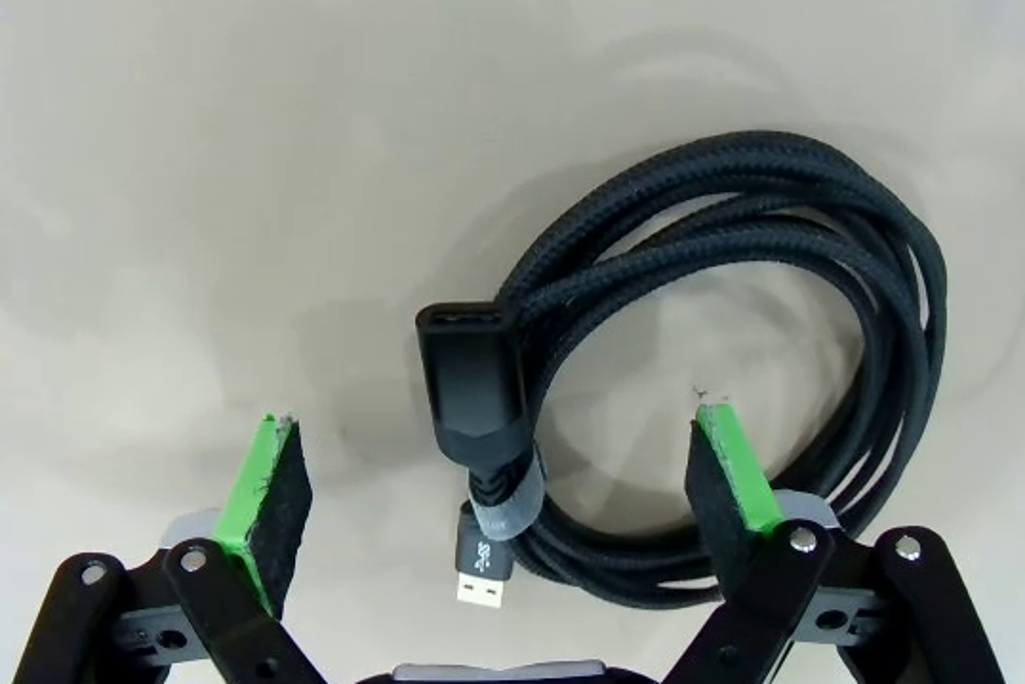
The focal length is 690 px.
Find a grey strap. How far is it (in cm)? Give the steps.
Pixel: (502, 521)
Edges: (479, 524), (544, 477)
Apparent size = √((544 − 479)² + (524 − 477)²) = 80 px
Actual size ≈ 1.7 cm
Depth = focal length × actual size / apparent size = 690 × 1.7 / 80 = 14.7 cm
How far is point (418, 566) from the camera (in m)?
0.175
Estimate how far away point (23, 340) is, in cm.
14.1
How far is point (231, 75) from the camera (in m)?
0.126
